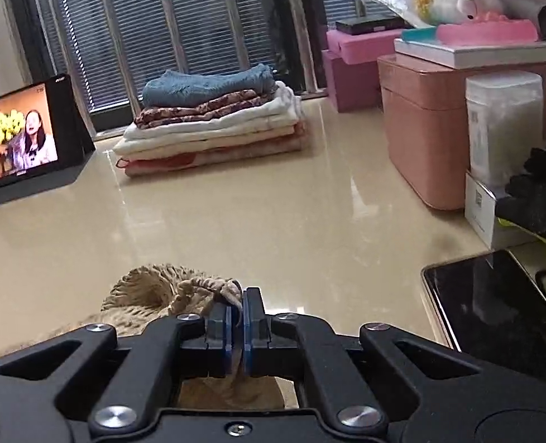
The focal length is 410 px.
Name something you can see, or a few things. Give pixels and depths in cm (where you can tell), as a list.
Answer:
- worktop (299, 217): 42.3 cm
- beige knit garment (165, 292)

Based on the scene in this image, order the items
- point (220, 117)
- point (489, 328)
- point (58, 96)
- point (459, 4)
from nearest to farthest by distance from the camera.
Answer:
1. point (489, 328)
2. point (459, 4)
3. point (220, 117)
4. point (58, 96)

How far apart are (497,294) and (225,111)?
45.1cm

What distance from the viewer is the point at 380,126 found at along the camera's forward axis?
62.2cm

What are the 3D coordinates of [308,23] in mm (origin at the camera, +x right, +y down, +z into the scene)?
(83, -424, 820)

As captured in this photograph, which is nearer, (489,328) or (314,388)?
(314,388)

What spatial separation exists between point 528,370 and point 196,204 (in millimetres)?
399

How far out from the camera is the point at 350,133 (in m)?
0.616

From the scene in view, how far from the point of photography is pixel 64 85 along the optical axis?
0.735 m

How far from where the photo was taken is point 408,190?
0.428 meters

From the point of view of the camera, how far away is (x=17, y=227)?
21.13 inches

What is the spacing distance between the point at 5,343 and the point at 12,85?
0.906m

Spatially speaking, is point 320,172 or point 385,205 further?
point 320,172

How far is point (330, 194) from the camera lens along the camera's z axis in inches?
17.78

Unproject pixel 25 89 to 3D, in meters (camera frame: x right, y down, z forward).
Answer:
(-0.517, -0.272, 0.725)

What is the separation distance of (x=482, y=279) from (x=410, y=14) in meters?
0.484

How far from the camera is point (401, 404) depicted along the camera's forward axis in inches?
2.70

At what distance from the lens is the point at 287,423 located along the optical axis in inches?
2.27
